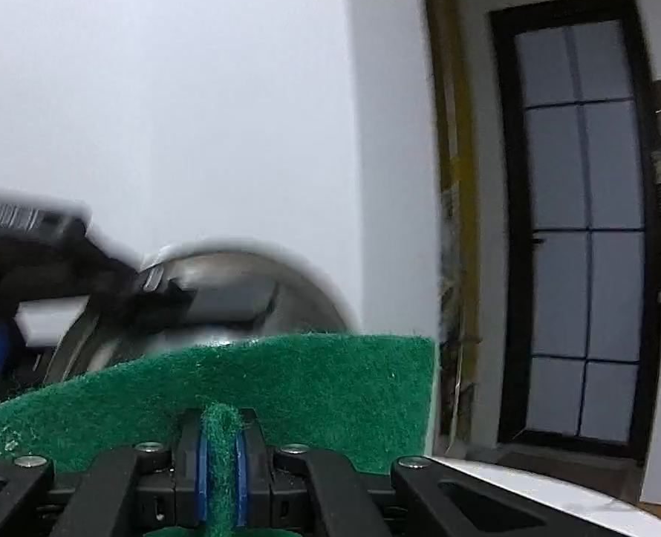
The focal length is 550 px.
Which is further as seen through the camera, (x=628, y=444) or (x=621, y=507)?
(x=628, y=444)

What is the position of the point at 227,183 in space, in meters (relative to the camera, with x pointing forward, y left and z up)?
(0.904, 0.169, 0.143)

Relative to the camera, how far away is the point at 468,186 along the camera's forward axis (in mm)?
2317

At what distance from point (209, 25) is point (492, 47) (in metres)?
1.779

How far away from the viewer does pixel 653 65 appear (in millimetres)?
1551

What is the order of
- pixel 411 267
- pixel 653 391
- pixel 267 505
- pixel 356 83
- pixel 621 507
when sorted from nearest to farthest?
pixel 267 505, pixel 621 507, pixel 356 83, pixel 411 267, pixel 653 391

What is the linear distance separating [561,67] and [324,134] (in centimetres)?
180.7

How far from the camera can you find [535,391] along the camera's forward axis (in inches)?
89.15

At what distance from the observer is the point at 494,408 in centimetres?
232.3

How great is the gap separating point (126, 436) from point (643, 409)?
2343 mm

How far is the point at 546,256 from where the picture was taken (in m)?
2.226

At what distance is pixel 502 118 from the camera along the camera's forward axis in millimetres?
2295

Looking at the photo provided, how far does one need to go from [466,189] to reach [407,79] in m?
1.470

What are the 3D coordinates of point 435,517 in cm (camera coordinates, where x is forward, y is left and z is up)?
(7.0, -1.6, -3.3)

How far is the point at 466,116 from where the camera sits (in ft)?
7.642

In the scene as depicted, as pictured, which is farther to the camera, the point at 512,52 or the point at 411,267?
the point at 512,52

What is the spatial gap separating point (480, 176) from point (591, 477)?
1.337m

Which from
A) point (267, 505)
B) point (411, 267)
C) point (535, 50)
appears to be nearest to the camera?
point (267, 505)

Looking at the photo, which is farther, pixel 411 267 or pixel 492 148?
pixel 492 148

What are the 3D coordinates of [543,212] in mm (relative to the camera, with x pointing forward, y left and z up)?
(2227, -914, 242)

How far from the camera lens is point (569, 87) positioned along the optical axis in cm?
211.4

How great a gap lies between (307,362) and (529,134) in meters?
2.353

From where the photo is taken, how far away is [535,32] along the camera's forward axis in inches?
85.63
